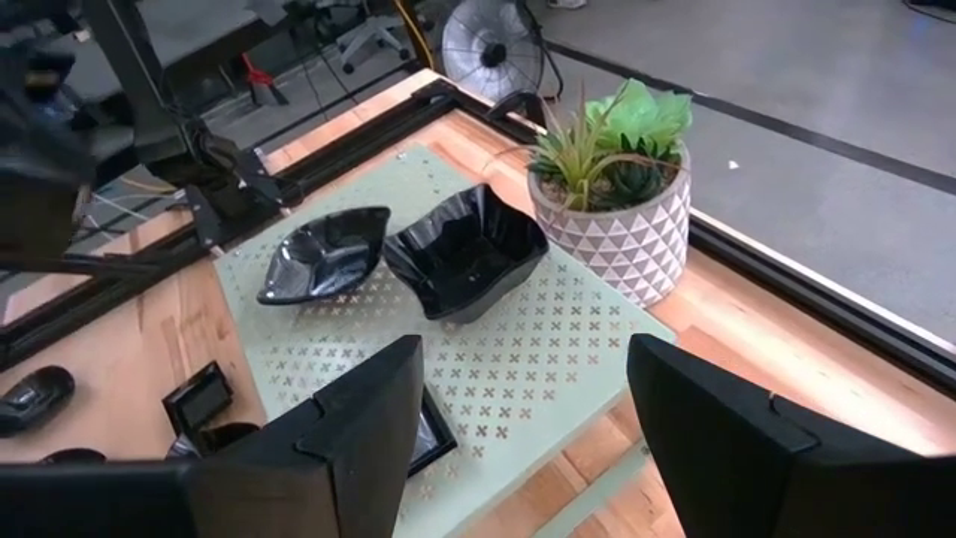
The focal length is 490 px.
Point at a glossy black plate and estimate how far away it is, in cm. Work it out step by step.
Position in the image: (463, 256)
Endpoints: (414, 291), (521, 212)
Size in pixels = sqrt((521 - 414)^2 + (291 - 212)^2) = 133 px
Actual size ≈ 8.4 cm
Depth = focal length * actual size / size in pixels = 490 * 8.4 / 133 = 30.9 cm
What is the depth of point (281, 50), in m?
3.397
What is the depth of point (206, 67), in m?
0.939
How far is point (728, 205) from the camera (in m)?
1.620
